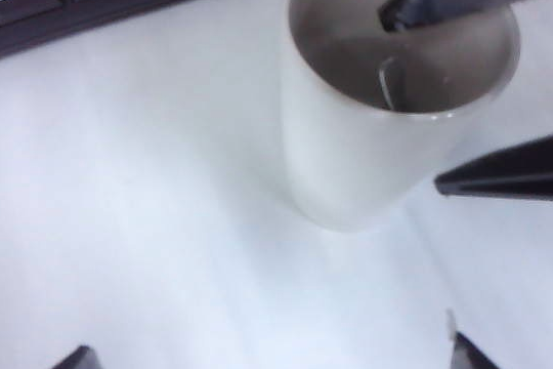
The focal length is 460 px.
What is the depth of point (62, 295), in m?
0.227
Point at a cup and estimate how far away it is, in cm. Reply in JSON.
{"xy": [412, 84], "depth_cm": 22.9}
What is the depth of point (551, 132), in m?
0.301
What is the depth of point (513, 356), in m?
0.235
